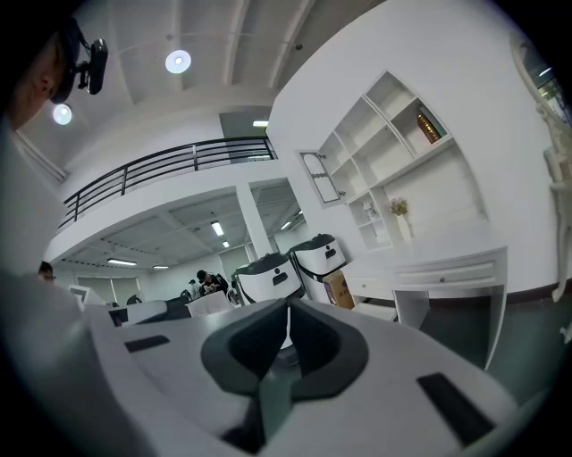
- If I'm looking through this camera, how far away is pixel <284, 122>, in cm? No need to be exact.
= 203
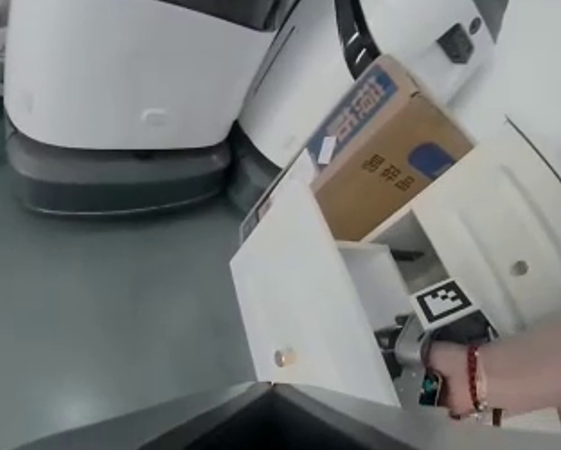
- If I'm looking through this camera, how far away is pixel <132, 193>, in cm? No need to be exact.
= 65
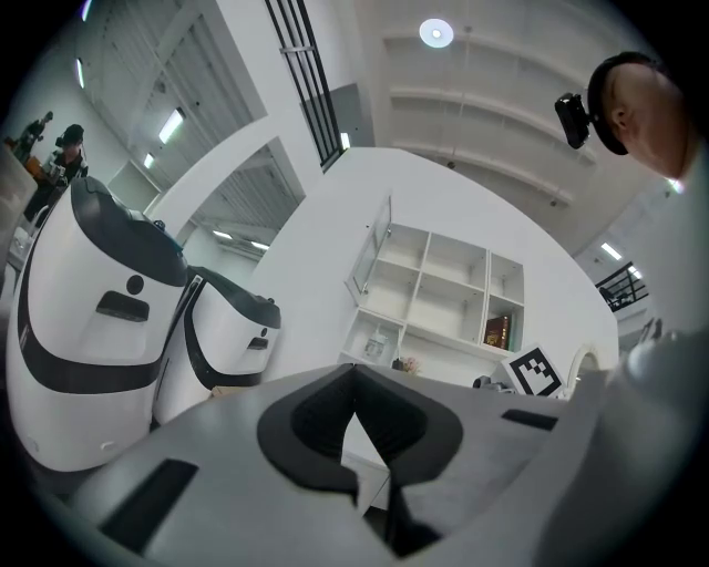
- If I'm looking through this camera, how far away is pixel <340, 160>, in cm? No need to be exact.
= 221
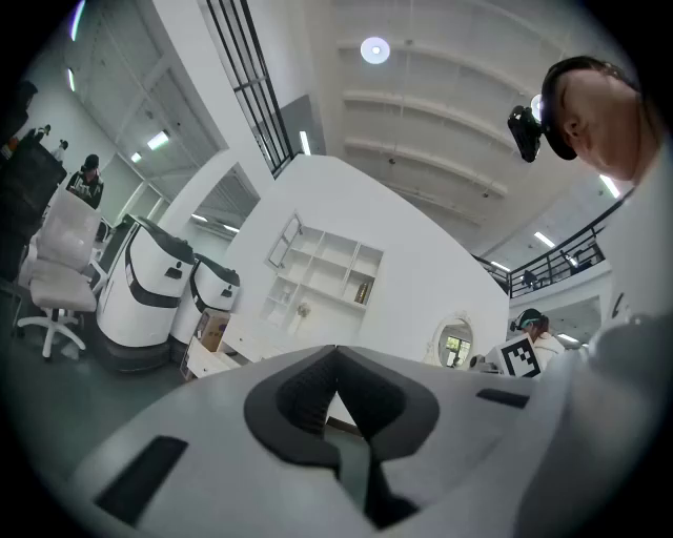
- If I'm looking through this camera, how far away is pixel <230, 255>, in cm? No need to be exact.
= 210
